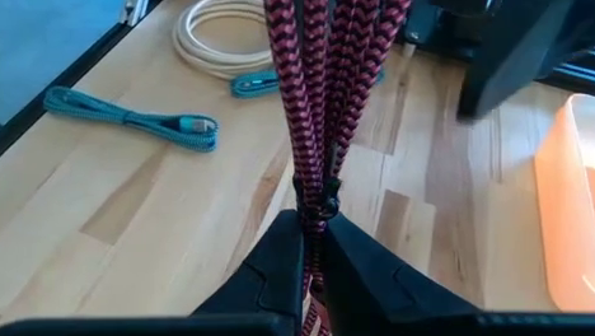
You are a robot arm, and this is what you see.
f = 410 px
How far does the camera sit from the point at (73, 3) (cm)? Round it. 186 cm.
How far does the camera sit from the point at (534, 307) (cm)? Round it. 32 cm.
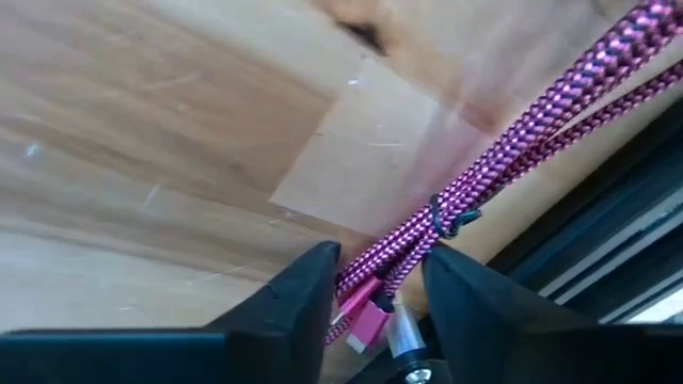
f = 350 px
How far does the camera sit from the point at (255, 101) (cm)? Round it. 7 cm.
How far does the camera sit from the point at (338, 206) (cm)? Round it. 9 cm.
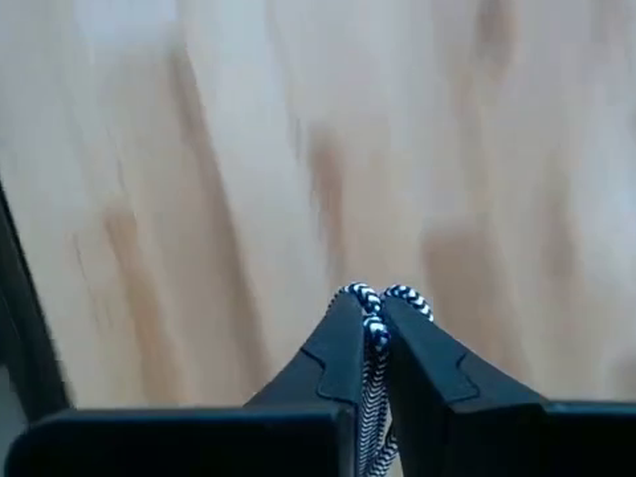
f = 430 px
How far does the camera sit from the point at (28, 191) (cm)? Round it. 20 cm.
How far does the camera sit from the point at (164, 298) (cm)? Round it. 21 cm.
